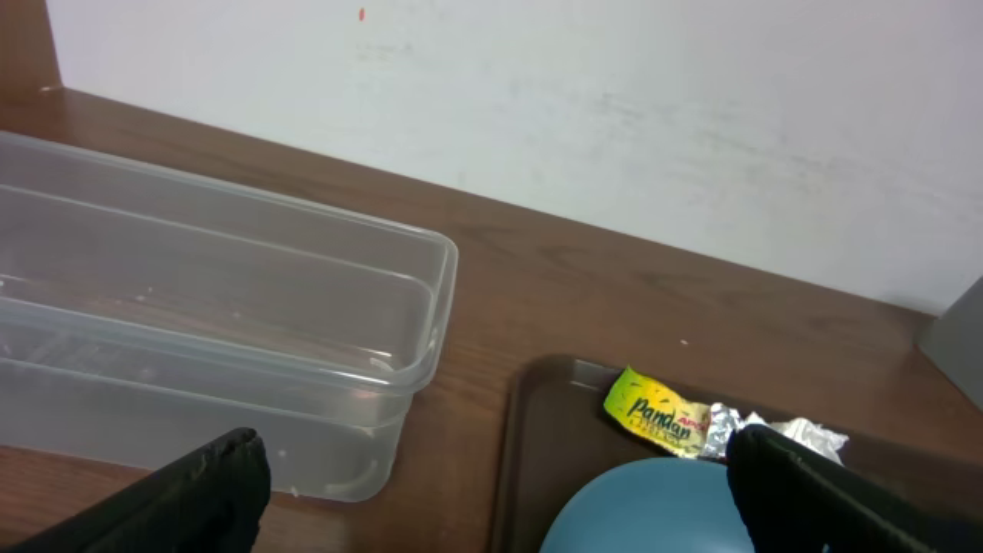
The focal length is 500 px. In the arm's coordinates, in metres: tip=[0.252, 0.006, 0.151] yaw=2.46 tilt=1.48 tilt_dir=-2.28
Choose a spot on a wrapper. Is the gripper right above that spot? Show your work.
Wrapper: at (670, 415)
Spot straight below the gripper: below the image
Error right in the image ≈ 0.159 m
Error up in the image ≈ 0.170 m
Image right, in the arm's axes = (cos(yaw), sin(yaw)) = (cos(2.46), sin(2.46)) = (-0.777, 0.630)
Image up, in the arm's axes = (-sin(yaw), cos(yaw)) = (-0.630, -0.777)
Move = error right · image right + error up · image up = 0.159 · (-0.777, 0.630) + 0.170 · (-0.630, -0.777) = (-0.231, -0.032) m
Goal = tip + move = (0.252, 0.006) + (-0.231, -0.032) = (0.021, -0.026) m
Length of the move = √((-0.231)² + (-0.032)²) = 0.233 m
Lined up (within 0.02 m)? 0.233 ≥ 0.02, so no
